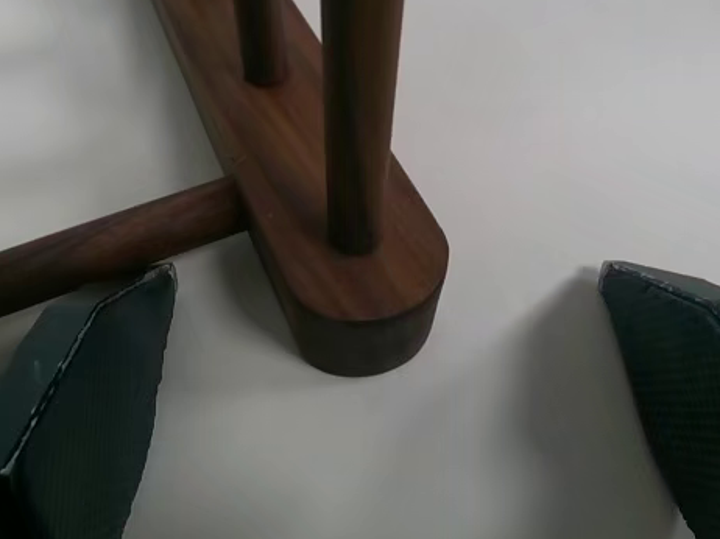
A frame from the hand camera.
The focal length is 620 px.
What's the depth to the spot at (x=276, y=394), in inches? It's 3.8 in away.
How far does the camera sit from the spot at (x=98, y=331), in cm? It's about 7.3 cm away.
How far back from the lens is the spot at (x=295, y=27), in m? It's roughly 0.116 m from the lens.
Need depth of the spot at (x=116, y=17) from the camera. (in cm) The camera is 14.7 cm from the spot at (x=116, y=17).
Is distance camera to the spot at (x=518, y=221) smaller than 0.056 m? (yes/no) no
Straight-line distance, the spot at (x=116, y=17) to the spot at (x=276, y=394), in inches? About 4.3 in.
